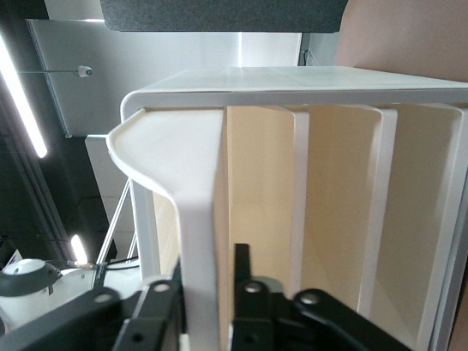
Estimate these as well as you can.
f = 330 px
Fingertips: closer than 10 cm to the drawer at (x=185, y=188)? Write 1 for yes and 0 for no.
1

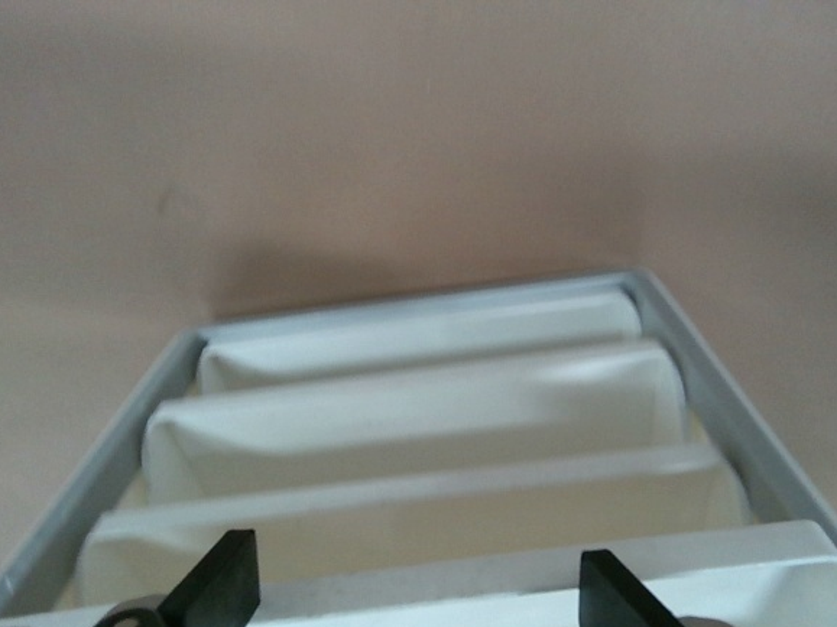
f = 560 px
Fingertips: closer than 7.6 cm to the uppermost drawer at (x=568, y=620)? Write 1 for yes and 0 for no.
1

